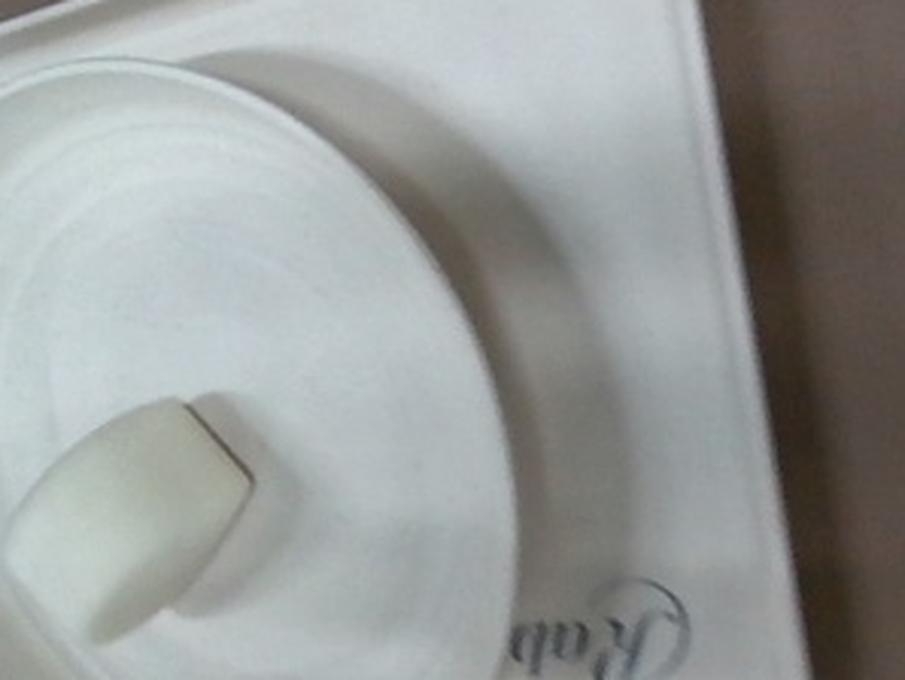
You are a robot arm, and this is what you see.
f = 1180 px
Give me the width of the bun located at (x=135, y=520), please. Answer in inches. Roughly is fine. 2
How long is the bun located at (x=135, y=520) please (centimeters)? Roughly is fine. 7
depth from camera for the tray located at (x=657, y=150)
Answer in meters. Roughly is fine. 0.25
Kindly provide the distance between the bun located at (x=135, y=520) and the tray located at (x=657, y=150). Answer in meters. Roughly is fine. 0.17
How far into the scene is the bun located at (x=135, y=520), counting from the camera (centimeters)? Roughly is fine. 31
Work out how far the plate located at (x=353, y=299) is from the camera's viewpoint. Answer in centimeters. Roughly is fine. 28
